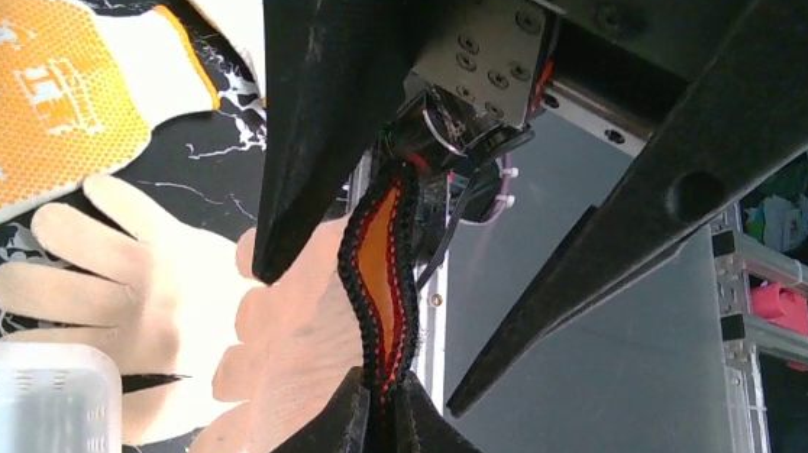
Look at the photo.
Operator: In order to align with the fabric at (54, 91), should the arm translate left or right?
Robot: left
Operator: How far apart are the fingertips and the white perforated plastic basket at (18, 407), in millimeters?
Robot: 247 millimeters
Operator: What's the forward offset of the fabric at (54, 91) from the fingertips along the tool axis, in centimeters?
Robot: 23.3 centimeters
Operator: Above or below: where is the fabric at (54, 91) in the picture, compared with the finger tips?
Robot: above
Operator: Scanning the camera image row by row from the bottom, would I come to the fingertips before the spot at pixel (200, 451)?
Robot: no
